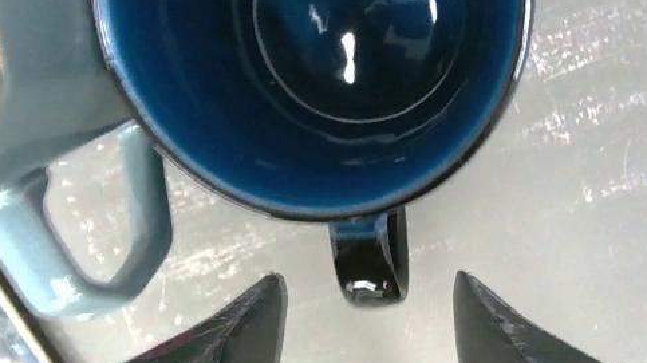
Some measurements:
Is the light blue mug located at (55,77) within a radius of 50mm around the gripper fingertips?
no

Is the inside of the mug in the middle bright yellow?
No, the inside of that mug is dark blue.

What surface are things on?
A shiny, light grey surface

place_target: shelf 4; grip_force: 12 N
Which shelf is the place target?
The place target is shelf 4.

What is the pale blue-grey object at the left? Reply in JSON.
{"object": "mug"}

left or right of the gripper, the dark blue mug located at (316,36)?
The dark blue mug located at (316,36)? left.

